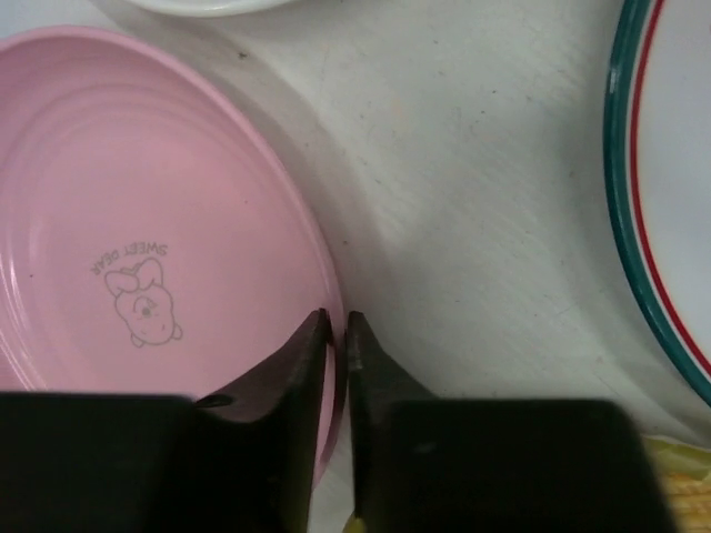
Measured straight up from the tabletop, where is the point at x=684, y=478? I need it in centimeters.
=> 1.9 cm
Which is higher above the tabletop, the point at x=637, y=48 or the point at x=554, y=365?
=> the point at x=637, y=48
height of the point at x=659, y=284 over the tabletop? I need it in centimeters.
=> 2.0 cm
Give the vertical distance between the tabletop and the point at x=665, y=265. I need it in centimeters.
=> 1.6 cm
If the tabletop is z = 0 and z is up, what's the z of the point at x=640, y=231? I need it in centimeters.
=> 2.0 cm
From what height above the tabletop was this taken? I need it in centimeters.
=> 13.3 cm
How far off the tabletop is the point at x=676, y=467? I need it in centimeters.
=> 1.9 cm
